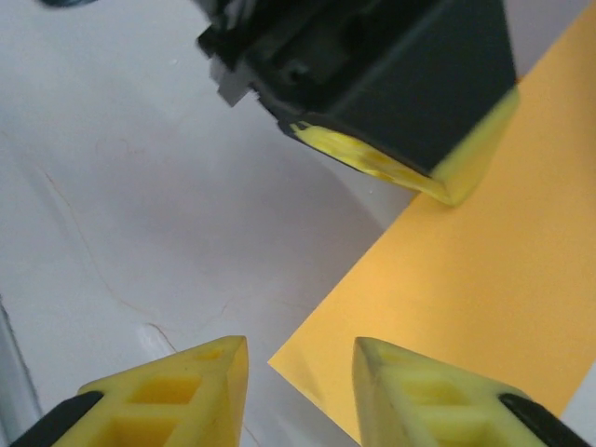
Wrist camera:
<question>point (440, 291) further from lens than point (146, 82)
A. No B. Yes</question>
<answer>A</answer>
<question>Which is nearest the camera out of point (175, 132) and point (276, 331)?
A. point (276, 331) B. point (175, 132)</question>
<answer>A</answer>
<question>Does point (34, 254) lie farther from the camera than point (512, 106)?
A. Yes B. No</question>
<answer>A</answer>
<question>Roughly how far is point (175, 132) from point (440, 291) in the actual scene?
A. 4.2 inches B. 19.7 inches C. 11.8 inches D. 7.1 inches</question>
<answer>D</answer>
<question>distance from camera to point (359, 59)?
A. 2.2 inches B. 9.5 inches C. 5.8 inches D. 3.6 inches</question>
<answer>D</answer>
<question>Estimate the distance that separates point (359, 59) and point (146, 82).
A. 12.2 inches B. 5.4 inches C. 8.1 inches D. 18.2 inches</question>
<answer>C</answer>
